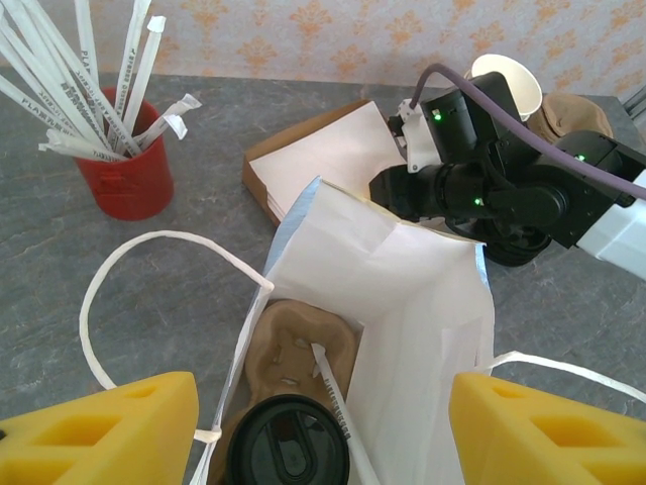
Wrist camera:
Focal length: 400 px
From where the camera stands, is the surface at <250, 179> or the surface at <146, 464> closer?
surface at <146, 464>

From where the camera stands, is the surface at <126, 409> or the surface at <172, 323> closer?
surface at <126, 409>

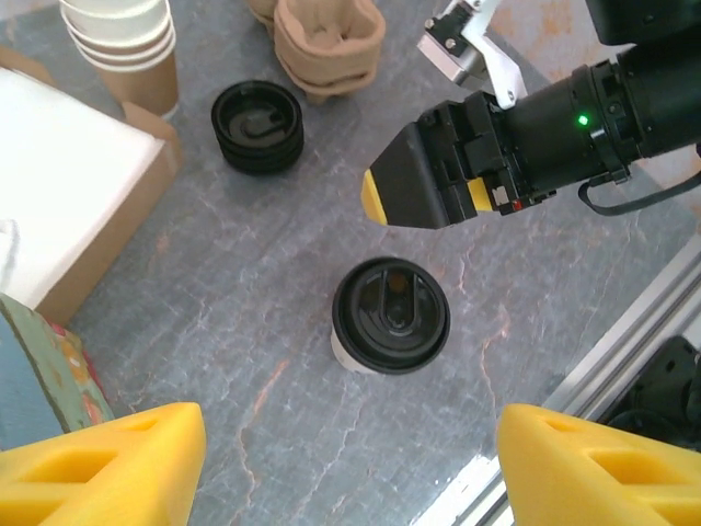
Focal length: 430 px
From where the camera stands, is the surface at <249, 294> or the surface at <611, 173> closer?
surface at <611, 173>

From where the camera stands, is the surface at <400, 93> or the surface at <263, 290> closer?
surface at <263, 290>

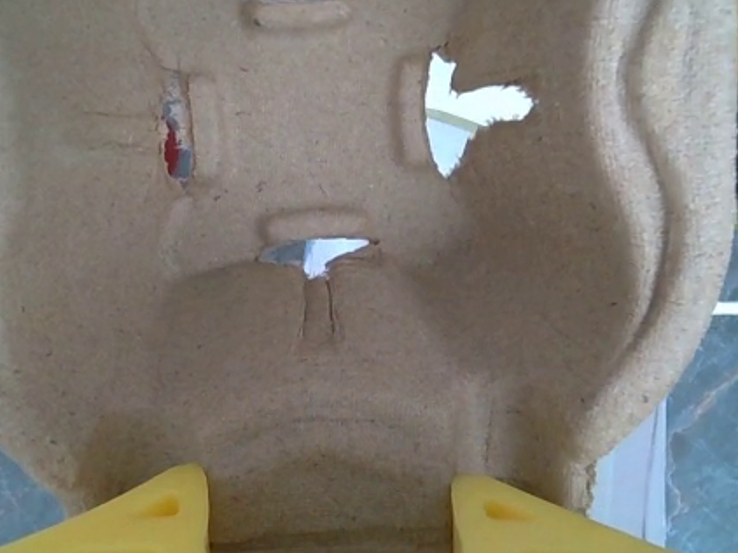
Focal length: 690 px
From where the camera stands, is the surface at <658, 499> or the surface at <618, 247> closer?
surface at <618, 247>

